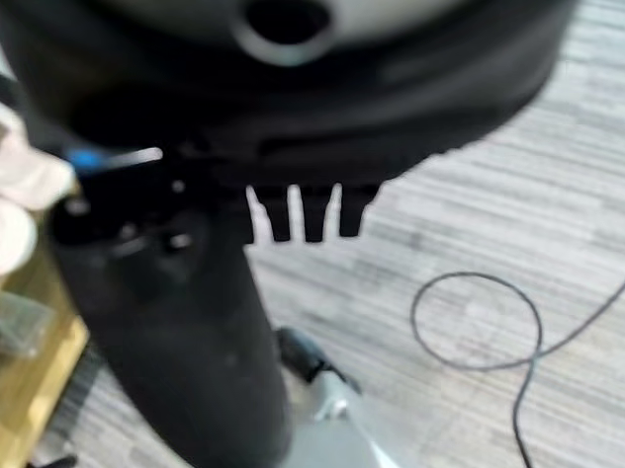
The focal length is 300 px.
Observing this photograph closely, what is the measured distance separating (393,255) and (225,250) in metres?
0.521

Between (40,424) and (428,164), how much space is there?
823 mm

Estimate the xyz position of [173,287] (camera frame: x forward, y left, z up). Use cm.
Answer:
(6.7, 3.2, -1.2)

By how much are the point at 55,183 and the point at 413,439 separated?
62.2 cm

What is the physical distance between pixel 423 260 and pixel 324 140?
54.3 cm

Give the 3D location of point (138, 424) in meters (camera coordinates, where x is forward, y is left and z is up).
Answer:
(0.544, 0.326, -0.357)

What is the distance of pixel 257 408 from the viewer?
0.093m

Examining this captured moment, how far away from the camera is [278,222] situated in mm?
117

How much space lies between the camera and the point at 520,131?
58.7 centimetres

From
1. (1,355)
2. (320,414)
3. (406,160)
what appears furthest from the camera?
(1,355)

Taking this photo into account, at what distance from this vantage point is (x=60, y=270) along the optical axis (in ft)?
0.208

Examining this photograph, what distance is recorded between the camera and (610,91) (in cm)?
57.2

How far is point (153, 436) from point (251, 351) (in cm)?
62.5

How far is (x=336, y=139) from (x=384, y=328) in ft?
1.721

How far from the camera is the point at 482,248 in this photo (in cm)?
54.2

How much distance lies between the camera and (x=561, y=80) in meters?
0.596

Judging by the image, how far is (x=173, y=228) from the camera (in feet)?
0.219

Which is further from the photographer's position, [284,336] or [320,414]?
[284,336]

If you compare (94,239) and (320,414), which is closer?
(94,239)

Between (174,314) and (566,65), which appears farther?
(566,65)

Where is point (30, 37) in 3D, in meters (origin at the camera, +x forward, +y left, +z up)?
(0.042, 0.041, 0.028)

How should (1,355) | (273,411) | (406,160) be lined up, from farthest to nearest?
(1,355) > (273,411) > (406,160)

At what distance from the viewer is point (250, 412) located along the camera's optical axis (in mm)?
91
